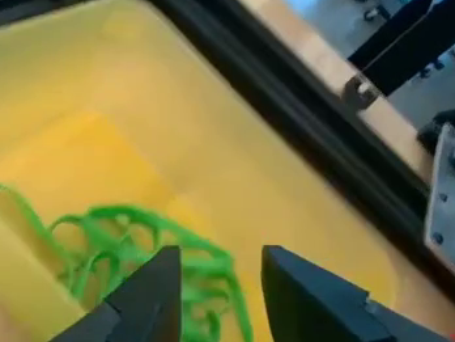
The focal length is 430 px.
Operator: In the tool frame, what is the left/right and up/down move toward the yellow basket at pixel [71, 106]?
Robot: Left 7.1 centimetres and up 2.3 centimetres.
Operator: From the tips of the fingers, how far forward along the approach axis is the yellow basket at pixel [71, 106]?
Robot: Approximately 13.7 centimetres.
